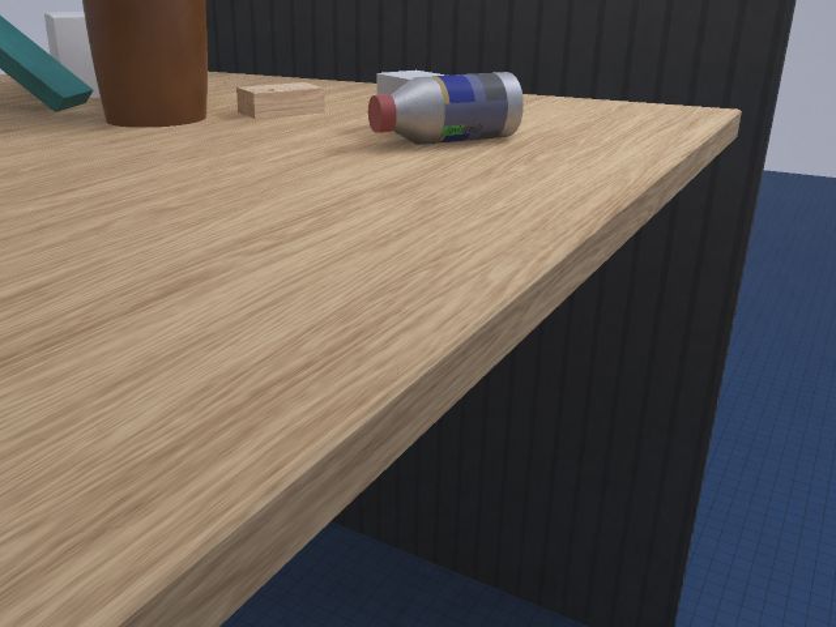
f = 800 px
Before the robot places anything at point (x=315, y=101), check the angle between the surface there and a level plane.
90 degrees

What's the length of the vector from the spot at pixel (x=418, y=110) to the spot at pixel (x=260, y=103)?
21.8 centimeters

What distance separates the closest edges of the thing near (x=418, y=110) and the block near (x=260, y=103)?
16.2 centimeters

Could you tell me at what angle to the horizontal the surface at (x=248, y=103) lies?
90 degrees

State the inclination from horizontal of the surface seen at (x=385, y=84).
90 degrees

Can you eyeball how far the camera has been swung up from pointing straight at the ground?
67 degrees

